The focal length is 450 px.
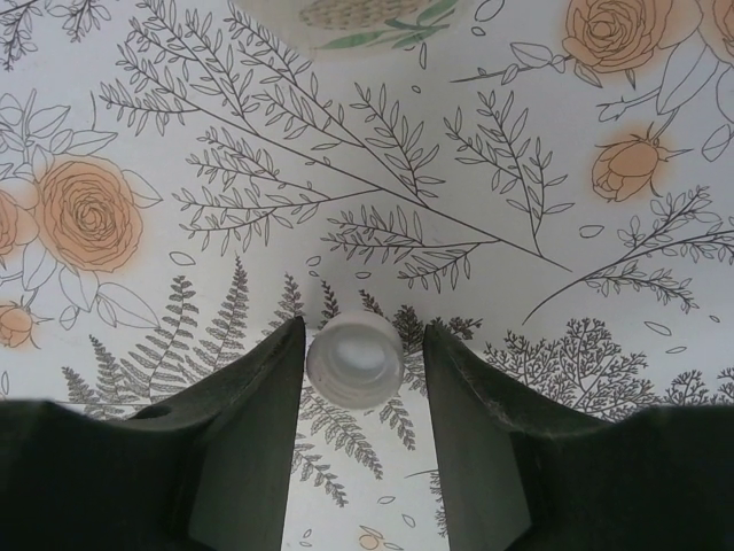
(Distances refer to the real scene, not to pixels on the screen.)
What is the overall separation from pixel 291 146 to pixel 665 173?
0.112 meters

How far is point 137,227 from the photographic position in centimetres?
15.4

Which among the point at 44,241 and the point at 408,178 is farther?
the point at 44,241

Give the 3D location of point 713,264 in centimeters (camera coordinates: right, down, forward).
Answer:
(10.4, -0.3, 13.5)

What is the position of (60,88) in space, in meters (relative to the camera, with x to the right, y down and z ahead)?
(-0.100, -0.060, 0.145)

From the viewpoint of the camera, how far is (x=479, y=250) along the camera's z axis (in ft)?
0.466

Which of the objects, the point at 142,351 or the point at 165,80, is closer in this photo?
the point at 165,80

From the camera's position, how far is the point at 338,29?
131 millimetres

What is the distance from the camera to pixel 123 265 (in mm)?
158

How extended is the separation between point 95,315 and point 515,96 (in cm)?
16.1

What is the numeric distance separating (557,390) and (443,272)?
0.185ft

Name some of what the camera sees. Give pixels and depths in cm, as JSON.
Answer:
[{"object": "white bottle cap", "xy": [353, 363], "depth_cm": 14.1}]

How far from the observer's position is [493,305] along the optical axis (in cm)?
14.6

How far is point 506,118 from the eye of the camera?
0.432ft

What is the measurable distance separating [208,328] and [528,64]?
134mm

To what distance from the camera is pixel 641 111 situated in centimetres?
12.7

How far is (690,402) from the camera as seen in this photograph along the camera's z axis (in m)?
0.146
